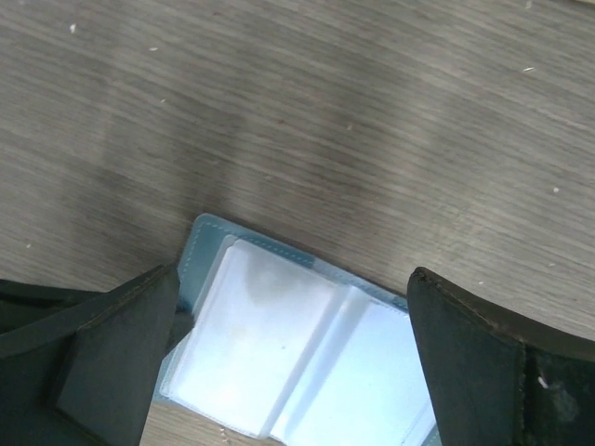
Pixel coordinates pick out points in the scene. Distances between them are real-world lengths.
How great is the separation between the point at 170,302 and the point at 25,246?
112mm

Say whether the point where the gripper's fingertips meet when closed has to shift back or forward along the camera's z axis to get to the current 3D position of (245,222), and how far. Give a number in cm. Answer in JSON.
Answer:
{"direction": "forward", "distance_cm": 4.3}

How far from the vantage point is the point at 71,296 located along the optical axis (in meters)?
0.155

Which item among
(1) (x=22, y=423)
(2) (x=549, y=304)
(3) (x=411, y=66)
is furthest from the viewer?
(2) (x=549, y=304)

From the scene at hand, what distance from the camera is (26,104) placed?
18.6 cm

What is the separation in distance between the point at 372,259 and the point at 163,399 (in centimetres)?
13.5

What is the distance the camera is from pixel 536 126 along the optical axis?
17.3 centimetres

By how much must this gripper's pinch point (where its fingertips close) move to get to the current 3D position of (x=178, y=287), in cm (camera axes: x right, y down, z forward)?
(-4.3, 0.5, 0.6)

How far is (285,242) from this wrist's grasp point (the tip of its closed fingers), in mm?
45

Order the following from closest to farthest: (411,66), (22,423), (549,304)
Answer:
(22,423) → (411,66) → (549,304)

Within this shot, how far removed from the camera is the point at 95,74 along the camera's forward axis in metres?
0.181

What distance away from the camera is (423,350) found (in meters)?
0.131

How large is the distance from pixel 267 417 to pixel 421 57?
0.191m

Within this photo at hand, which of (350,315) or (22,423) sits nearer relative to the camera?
(22,423)

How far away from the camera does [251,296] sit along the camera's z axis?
0.196 m

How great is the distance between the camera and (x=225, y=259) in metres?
0.193

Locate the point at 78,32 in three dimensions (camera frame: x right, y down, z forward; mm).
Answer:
(-97, -84, 177)

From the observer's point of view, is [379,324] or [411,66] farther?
[379,324]

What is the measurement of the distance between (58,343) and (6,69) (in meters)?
0.165

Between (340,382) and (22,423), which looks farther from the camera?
(340,382)

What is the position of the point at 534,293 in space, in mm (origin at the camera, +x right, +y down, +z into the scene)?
(114, 34, 191)

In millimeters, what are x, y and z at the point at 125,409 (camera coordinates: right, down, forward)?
(-46, 50, 106)

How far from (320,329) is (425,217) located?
0.074 metres

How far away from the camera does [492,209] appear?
18.3 cm

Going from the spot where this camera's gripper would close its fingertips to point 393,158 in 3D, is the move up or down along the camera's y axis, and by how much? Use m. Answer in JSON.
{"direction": "up", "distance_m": 0.049}

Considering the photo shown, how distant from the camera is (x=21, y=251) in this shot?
0.204 meters

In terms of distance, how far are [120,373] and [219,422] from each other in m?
0.134
